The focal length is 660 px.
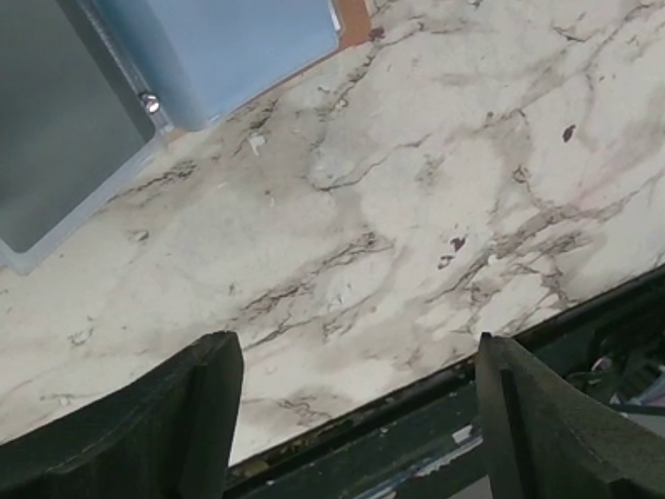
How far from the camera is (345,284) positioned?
302mm

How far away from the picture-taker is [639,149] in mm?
365

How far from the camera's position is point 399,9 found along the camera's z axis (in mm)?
236

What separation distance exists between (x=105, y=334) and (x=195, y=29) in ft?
0.40

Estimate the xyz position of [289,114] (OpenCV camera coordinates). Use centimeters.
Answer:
(-1.5, -4.8, 23.7)

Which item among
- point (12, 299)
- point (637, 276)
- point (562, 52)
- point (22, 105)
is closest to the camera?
point (22, 105)

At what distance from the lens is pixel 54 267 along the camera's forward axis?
0.22 meters

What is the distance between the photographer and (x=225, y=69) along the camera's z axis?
201mm

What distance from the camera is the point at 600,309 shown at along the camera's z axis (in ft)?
1.46

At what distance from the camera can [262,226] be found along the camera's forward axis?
0.26 m

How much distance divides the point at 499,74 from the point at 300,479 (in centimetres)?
24.7

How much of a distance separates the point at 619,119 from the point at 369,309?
0.556 ft

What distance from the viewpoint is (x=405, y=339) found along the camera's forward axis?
0.35 metres

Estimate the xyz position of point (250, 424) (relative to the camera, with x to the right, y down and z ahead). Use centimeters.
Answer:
(-4.0, 8.6, 32.3)

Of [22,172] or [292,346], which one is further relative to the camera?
[292,346]

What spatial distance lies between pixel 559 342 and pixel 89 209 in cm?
34.2

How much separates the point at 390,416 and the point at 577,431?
31.1 cm

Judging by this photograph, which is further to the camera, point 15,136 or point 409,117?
point 409,117

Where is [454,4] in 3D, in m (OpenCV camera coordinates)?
(0.046, -0.093, 0.247)

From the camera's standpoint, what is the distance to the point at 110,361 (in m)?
0.26

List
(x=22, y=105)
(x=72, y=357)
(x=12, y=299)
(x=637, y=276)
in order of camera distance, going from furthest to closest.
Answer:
(x=637, y=276) > (x=72, y=357) > (x=12, y=299) > (x=22, y=105)

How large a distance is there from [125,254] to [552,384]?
0.17 meters

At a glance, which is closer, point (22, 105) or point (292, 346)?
point (22, 105)
